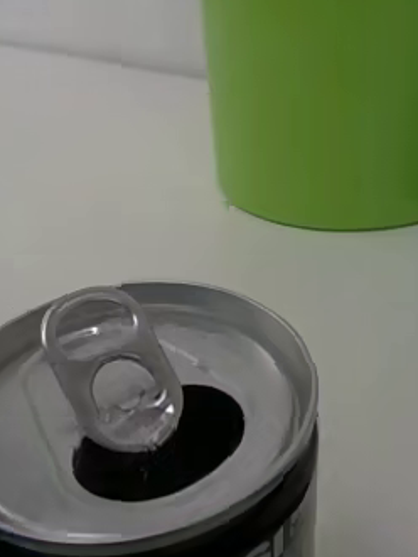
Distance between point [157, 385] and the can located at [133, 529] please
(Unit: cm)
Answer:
2.3 cm.
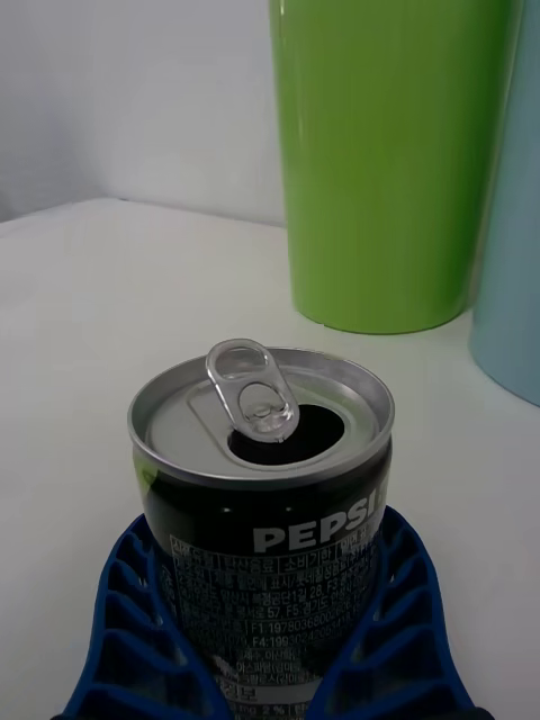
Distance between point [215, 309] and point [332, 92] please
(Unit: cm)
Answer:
19.4 cm.
